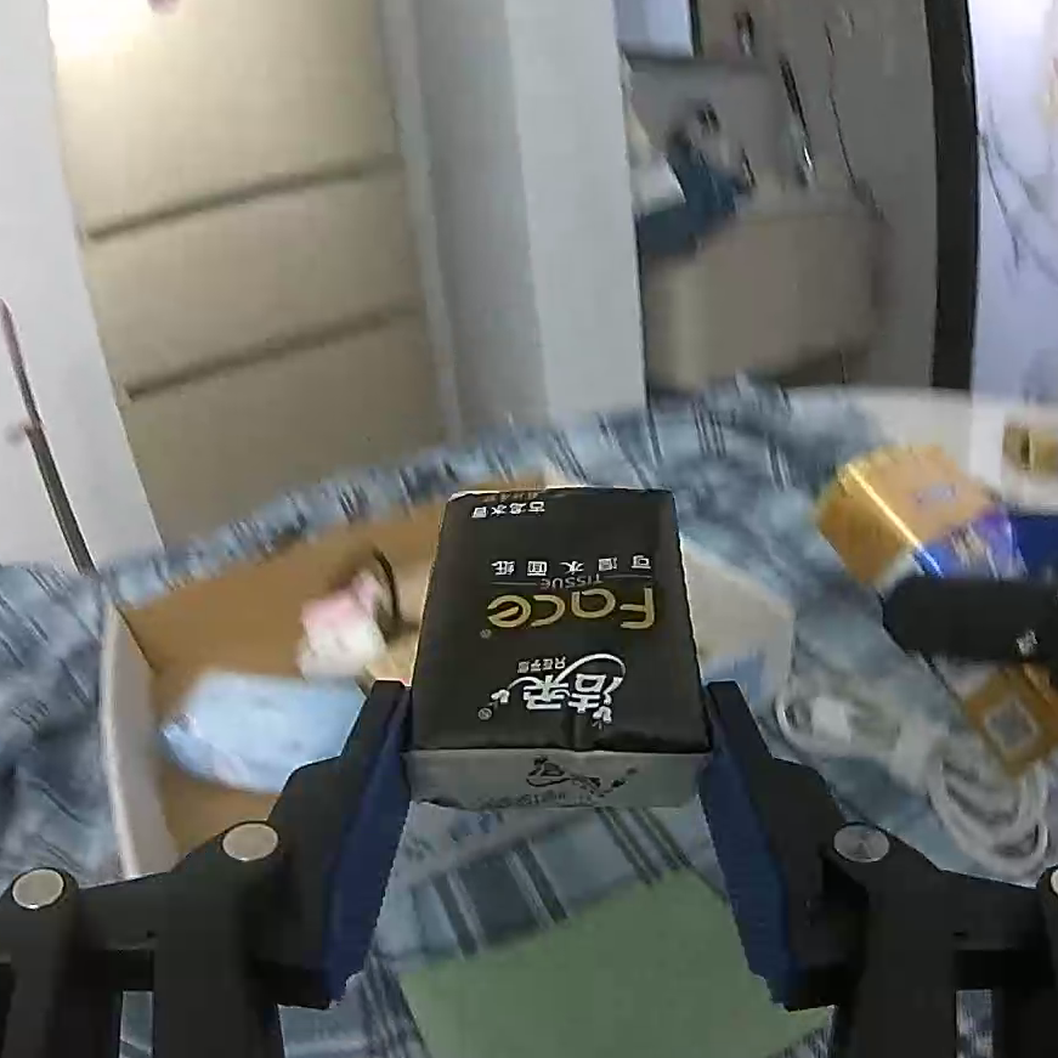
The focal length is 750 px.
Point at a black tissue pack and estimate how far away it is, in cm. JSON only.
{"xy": [556, 645], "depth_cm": 11.9}
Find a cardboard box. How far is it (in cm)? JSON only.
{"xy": [216, 623], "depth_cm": 33.0}
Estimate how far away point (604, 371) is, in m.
1.511
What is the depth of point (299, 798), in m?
0.083
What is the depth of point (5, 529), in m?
1.322
